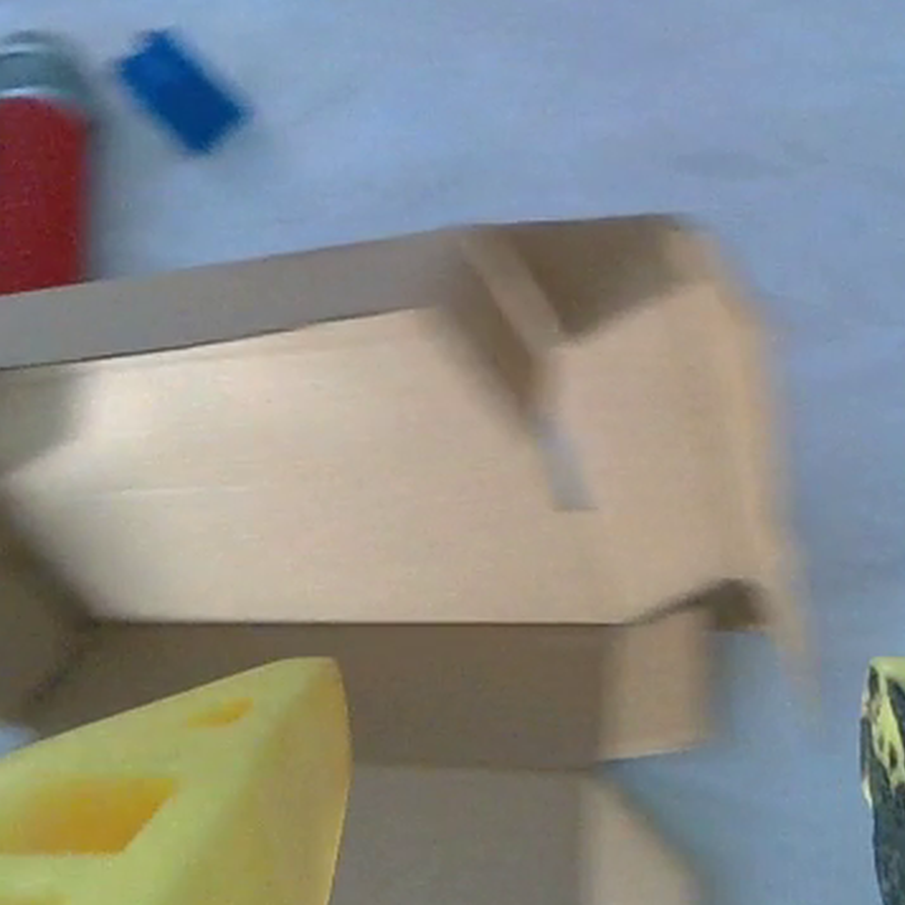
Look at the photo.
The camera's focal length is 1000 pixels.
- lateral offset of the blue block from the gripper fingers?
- 6.8 in left
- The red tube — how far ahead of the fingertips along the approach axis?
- 12.7 in
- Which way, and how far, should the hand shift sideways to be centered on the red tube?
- 9.2 in left
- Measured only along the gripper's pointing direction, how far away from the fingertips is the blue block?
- 13.7 in
